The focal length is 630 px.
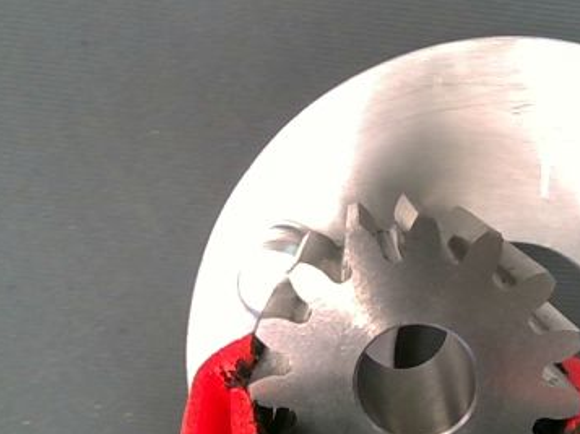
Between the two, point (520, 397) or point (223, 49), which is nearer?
point (520, 397)

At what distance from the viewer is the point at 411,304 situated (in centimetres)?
7.7

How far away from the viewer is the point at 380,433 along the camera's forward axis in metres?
0.080

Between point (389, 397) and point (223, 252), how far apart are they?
0.175 feet

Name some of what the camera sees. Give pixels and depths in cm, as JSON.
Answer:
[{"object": "planetary gear", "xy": [415, 376], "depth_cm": 9.0}, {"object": "bare carrier pin", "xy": [275, 246], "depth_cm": 12.6}, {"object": "silver disc", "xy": [491, 140], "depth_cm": 12.1}]

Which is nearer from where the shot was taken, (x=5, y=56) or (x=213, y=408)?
(x=213, y=408)

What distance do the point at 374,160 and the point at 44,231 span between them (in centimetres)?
7.1

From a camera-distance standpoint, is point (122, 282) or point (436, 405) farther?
point (122, 282)

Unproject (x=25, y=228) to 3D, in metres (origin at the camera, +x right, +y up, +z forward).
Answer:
(-0.056, -0.002, 0.138)

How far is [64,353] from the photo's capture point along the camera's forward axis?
0.140 meters

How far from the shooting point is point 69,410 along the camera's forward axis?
14.2cm

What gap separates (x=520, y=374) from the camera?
0.253ft

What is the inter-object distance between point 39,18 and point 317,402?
100 millimetres

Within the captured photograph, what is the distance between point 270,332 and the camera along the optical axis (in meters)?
0.080

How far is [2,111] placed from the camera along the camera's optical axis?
0.445 ft

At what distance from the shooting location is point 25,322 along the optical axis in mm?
140

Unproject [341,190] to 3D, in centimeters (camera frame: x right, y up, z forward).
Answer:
(1.0, 0.5, 12.5)

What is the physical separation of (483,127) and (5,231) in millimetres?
101
